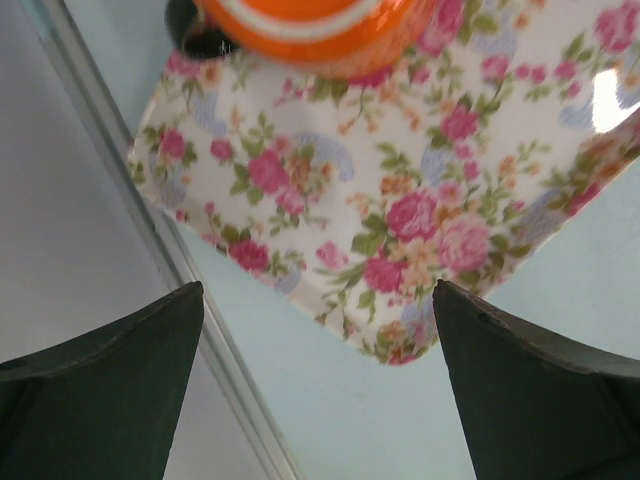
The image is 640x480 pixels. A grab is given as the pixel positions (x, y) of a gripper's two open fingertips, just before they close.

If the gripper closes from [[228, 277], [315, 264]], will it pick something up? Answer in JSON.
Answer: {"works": true}

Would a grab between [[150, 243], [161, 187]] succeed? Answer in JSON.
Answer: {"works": false, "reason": "off_balance"}

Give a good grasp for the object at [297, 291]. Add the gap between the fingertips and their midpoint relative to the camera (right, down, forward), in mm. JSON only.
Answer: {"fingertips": [[238, 273], [273, 243]], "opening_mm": 34, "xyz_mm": [-43, 10, 246]}

